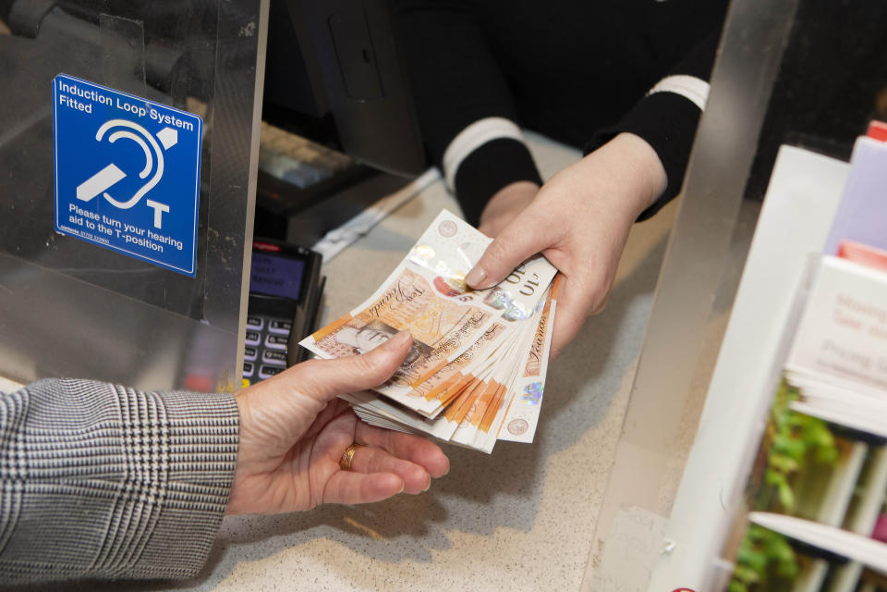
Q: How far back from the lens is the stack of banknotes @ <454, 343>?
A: approx. 843 mm
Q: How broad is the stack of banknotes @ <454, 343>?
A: approx. 146 mm
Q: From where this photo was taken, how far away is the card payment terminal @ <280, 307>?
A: approx. 922 mm
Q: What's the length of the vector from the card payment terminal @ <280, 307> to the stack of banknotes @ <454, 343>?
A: approx. 163 mm
